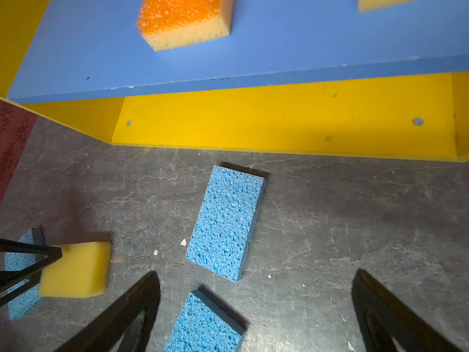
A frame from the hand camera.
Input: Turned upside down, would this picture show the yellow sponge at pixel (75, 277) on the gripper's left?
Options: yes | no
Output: no
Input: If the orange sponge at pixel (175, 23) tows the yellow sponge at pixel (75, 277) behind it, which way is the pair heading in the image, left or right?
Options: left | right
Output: right
